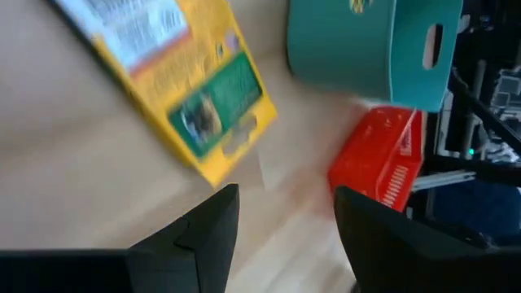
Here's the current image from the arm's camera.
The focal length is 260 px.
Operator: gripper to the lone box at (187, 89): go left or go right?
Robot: left
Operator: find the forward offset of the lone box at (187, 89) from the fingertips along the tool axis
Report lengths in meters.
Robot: 0.036 m
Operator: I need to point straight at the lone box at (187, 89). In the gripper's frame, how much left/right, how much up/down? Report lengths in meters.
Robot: left 0.048 m / up 0.038 m
